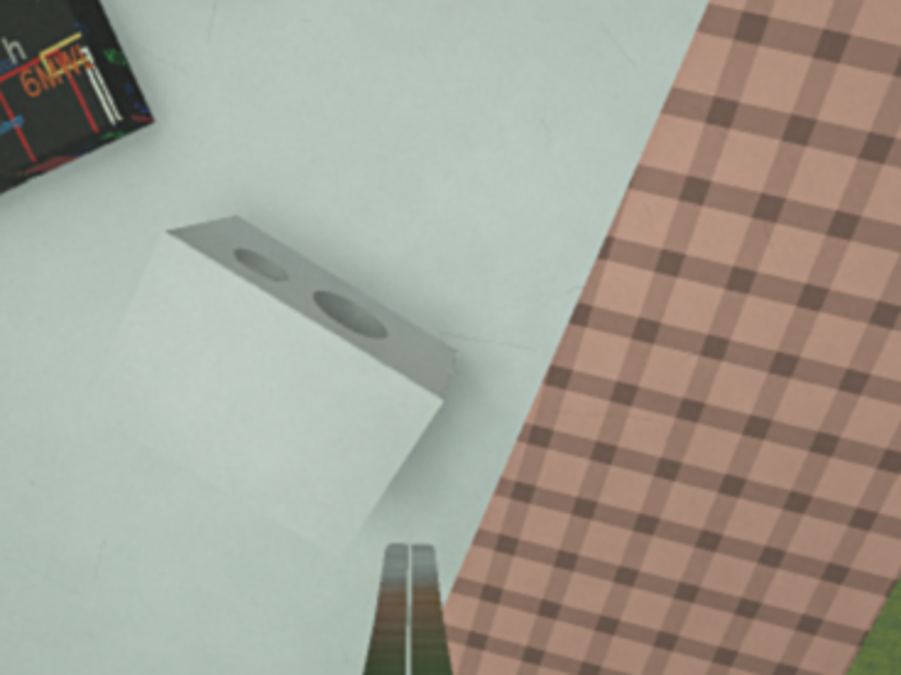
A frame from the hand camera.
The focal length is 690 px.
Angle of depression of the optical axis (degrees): 75
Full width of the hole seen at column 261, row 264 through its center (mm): 19
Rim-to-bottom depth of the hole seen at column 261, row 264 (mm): 4
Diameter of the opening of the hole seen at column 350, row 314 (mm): 28
